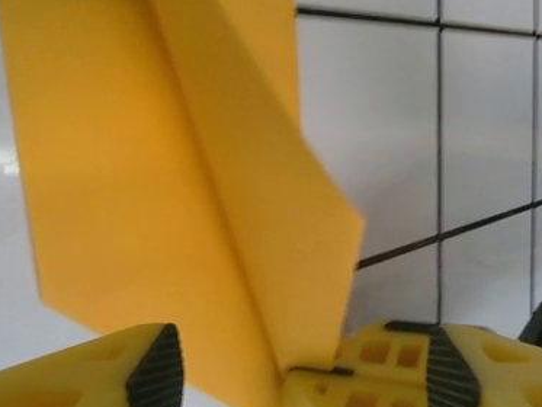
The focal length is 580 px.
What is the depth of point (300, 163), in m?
0.159
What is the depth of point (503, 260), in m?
0.320
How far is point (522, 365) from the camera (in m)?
0.074
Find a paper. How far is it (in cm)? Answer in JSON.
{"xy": [185, 207], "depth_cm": 17.7}
